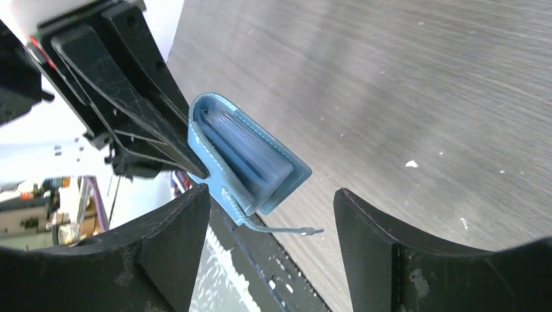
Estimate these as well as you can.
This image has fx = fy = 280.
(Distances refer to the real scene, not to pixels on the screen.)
What is the Euclidean distance between the spot at pixel (517, 119) and the spot at pixel (160, 140)? No need to be exact.
About 268 millimeters
What is the Euclidean distance between the spot at pixel (159, 43) and the spot at pixel (374, 156)? No need to be exact.
About 585 millimeters
What is the Euclidean distance between the spot at pixel (497, 132) and the spot at pixel (325, 156)? No need to be exact.
About 166 millimeters
